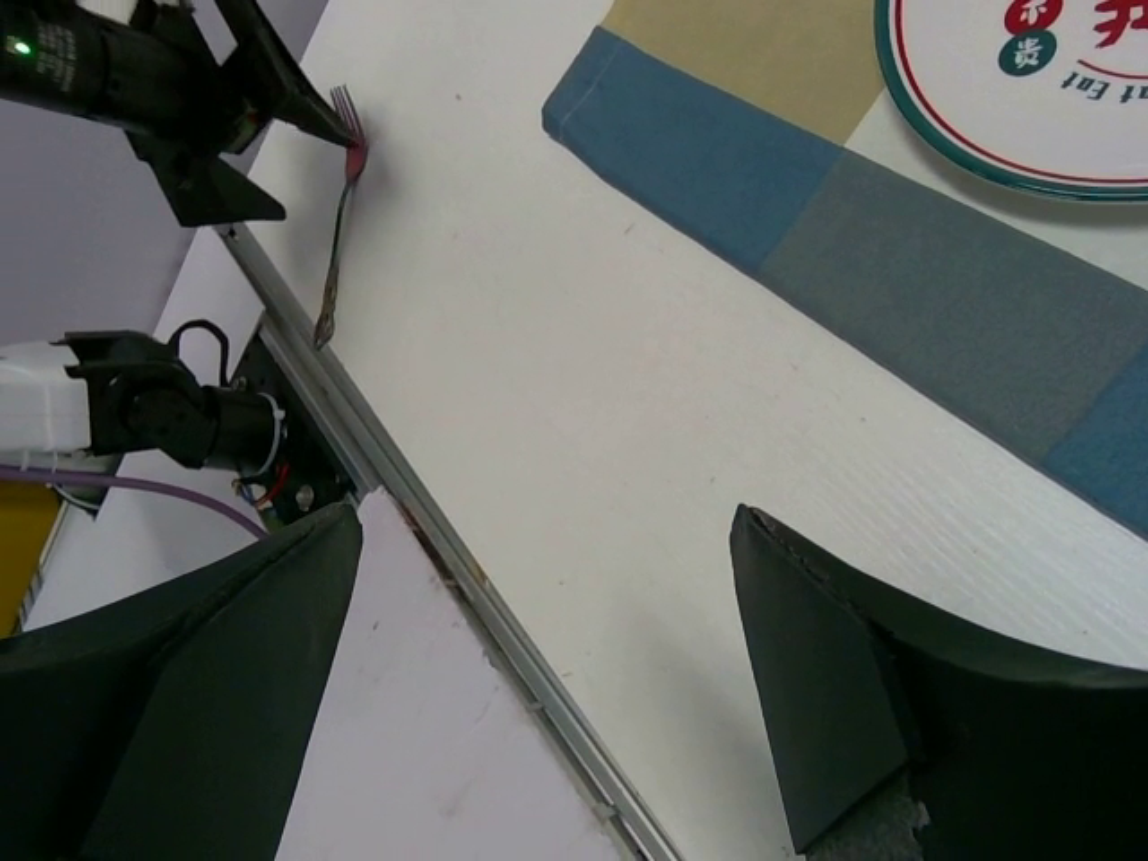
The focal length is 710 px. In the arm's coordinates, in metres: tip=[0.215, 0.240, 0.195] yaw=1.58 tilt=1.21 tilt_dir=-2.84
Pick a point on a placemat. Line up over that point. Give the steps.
Placemat: at (743, 117)
Spot straight below the gripper: (828, 559)
Offset right in the picture ≈ -0.021 m
Offset up in the picture ≈ 0.211 m
Picture right, in the arm's axes = (cos(yaw), sin(yaw)) = (cos(1.58), sin(1.58)) = (-0.009, 1.000)
Picture up, in the arm's axes = (-sin(yaw), cos(yaw)) = (-1.000, -0.009)
Move = offset right · picture right + offset up · picture up = -0.021 · (-0.009, 1.000) + 0.211 · (-1.000, -0.009) = (-0.211, -0.023) m
Target = tip + move = (0.215, 0.240) + (-0.211, -0.023) = (0.004, 0.217) m
Length of the move = √((-0.211)² + (-0.023)²) = 0.212 m
Lined up already (within 0.02 m)? 0.212 ≥ 0.02, so no
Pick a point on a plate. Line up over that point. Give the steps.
Plate: at (1026, 90)
Spot straight below the gripper: (828, 559)
Offset right in the picture ≈ 0.092 m
Offset up in the picture ≈ 0.170 m
Picture right, in the arm's axes = (cos(yaw), sin(yaw)) = (cos(1.58), sin(1.58)) = (-0.009, 1.000)
Picture up, in the arm's axes = (-sin(yaw), cos(yaw)) = (-1.000, -0.009)
Move = offset right · picture right + offset up · picture up = 0.092 · (-0.009, 1.000) + 0.170 · (-1.000, -0.009) = (-0.171, 0.090) m
Target = tip + move = (0.215, 0.240) + (-0.171, 0.090) = (0.044, 0.330) m
Length of the move = √((-0.171)² + 0.090²) = 0.193 m
Lined up already (within 0.02 m)? 0.193 ≥ 0.02, so no
